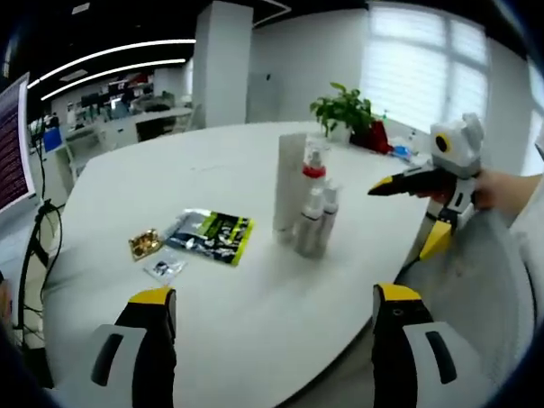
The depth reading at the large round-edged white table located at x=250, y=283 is 0.266 m.
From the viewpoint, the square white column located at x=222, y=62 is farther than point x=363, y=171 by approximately 1.549 m.
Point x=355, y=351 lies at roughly 0.190 m from the camera.
